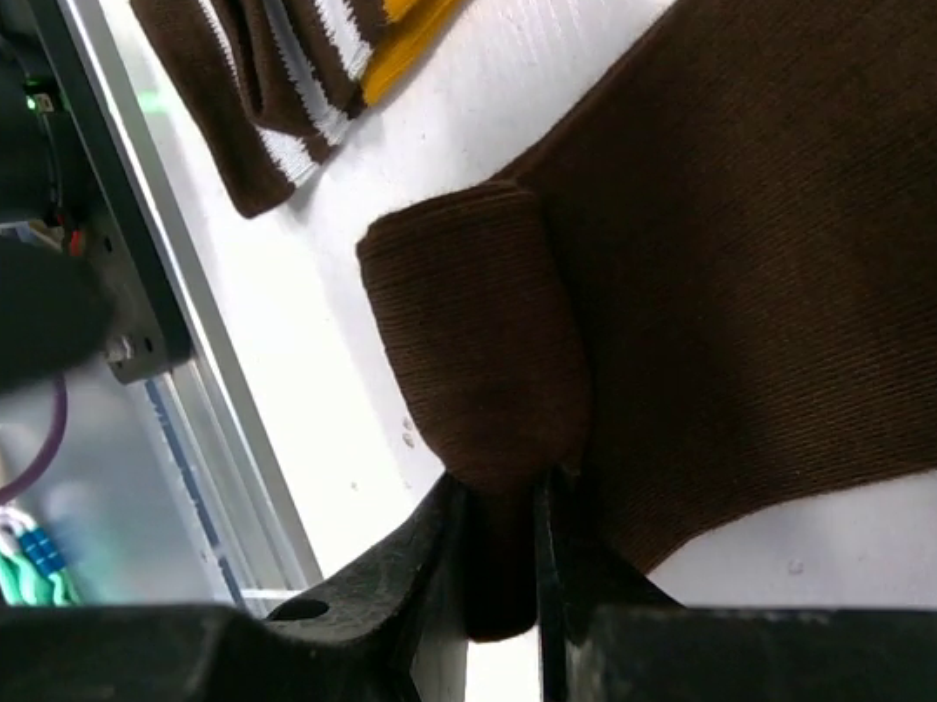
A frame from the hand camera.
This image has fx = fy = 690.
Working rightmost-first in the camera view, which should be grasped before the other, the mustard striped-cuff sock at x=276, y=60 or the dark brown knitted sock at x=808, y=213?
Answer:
The dark brown knitted sock
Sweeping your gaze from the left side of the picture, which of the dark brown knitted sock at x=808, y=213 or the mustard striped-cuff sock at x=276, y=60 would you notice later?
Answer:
The dark brown knitted sock
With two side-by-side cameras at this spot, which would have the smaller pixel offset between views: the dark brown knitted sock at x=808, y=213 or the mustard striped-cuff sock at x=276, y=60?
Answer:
The mustard striped-cuff sock
